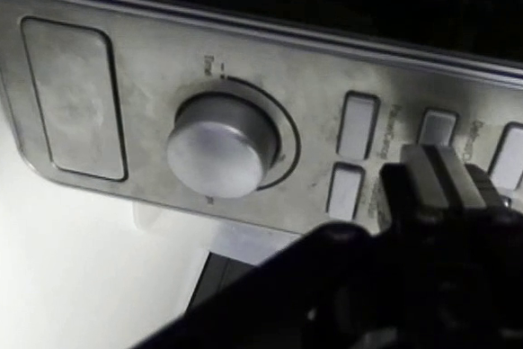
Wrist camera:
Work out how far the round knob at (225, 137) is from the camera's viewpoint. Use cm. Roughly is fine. 18 centimeters, roughly.
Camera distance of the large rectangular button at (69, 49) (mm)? 190 millimeters.
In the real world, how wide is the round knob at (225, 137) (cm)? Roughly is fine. About 3 centimeters.
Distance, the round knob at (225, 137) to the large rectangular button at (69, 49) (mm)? It comes to 52 millimeters.
